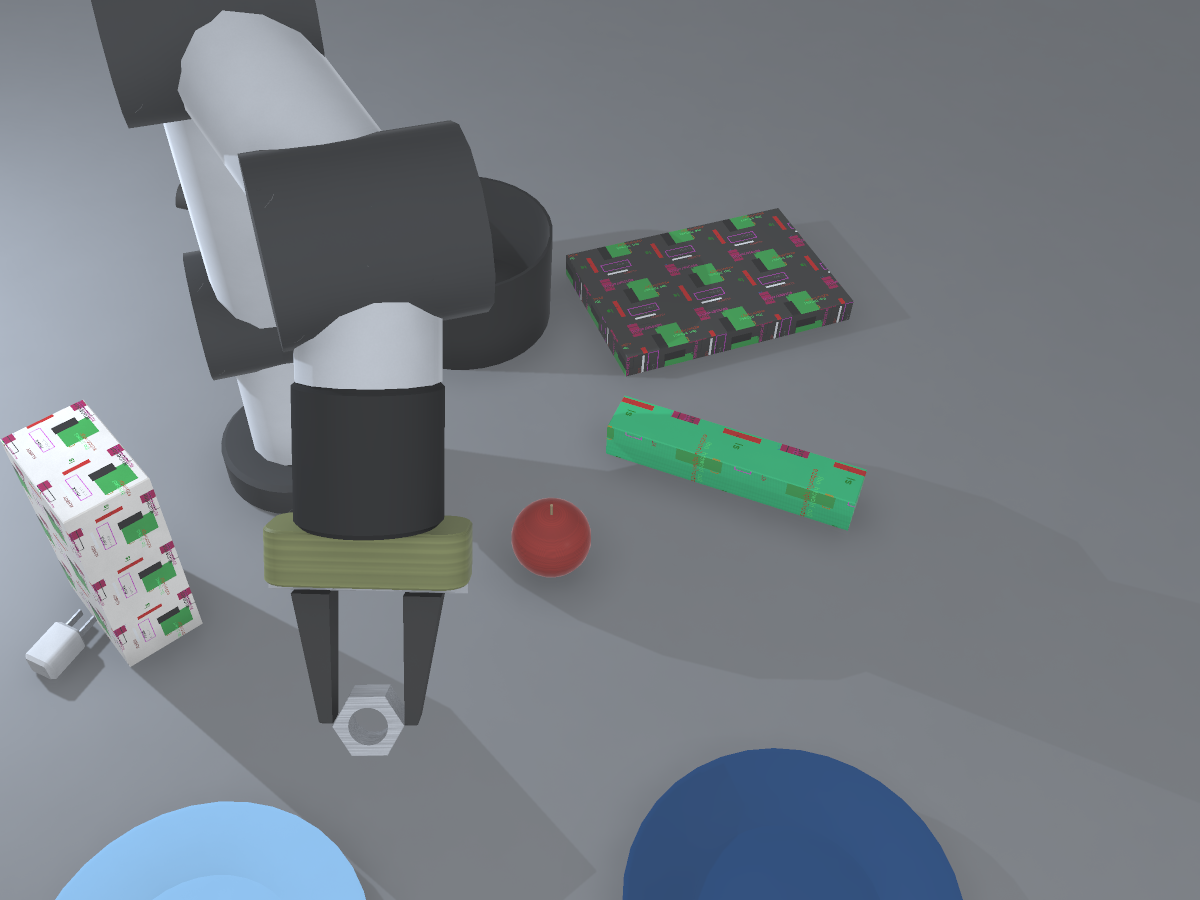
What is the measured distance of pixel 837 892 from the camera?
0.784 m

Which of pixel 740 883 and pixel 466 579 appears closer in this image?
pixel 466 579

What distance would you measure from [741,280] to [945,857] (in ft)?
1.911

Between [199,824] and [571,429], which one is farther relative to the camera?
[571,429]

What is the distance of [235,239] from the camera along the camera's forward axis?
2.455 ft

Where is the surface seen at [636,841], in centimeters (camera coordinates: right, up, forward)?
(2.4, -25.3, 78.1)

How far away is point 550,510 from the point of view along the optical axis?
91.7cm

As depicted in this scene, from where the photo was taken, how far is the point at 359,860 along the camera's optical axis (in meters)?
0.792

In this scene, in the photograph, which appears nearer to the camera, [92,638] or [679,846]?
[679,846]

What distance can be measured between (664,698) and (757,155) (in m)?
0.709

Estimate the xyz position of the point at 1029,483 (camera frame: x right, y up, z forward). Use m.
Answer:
(0.368, -0.029, 1.036)

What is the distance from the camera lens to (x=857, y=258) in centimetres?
123.7

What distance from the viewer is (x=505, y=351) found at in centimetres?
110.6

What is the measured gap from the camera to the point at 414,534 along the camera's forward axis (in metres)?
0.586

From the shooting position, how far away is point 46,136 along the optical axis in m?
1.335

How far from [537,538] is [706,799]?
22.9 centimetres

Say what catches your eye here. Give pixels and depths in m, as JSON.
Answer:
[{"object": "charger", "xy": [58, 647], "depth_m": 0.869}]

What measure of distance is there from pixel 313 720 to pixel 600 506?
0.288 m
